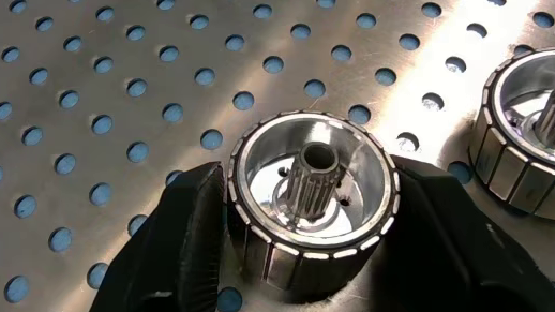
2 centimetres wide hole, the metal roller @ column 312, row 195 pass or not No.
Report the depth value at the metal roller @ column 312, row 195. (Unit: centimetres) The depth is 8.5 centimetres.
